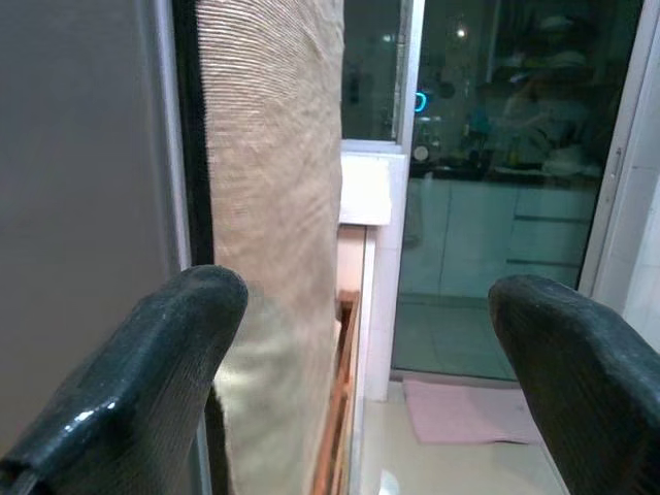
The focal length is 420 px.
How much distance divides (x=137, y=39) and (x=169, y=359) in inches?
5.66

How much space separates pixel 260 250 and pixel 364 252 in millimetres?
557

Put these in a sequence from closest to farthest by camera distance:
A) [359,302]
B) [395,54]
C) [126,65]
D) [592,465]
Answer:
[592,465], [126,65], [359,302], [395,54]

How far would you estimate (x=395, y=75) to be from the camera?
1133 mm

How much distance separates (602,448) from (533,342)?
22 mm

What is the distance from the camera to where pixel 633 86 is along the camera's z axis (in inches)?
42.16

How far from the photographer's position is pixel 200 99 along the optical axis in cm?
17.3

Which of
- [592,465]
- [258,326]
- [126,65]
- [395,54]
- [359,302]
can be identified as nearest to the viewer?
[592,465]

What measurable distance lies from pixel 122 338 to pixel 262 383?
184 millimetres

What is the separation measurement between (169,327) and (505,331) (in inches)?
2.78

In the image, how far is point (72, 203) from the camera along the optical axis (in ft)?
0.598

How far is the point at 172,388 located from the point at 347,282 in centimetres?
71.7

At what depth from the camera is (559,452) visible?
0.076 m

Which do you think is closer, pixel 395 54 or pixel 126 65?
pixel 126 65

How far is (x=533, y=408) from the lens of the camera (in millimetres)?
86

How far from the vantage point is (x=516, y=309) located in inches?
3.49

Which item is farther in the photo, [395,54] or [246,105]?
[395,54]

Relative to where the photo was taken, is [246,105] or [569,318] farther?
[246,105]

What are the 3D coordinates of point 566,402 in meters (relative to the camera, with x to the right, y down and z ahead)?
(0.041, 0.027, 0.073)

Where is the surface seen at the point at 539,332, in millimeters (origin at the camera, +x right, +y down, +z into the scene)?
(39, 16, 80)

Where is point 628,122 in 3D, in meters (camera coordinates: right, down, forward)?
(0.772, -0.328, 1.100)

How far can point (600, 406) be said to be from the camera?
0.064m

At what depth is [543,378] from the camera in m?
0.081
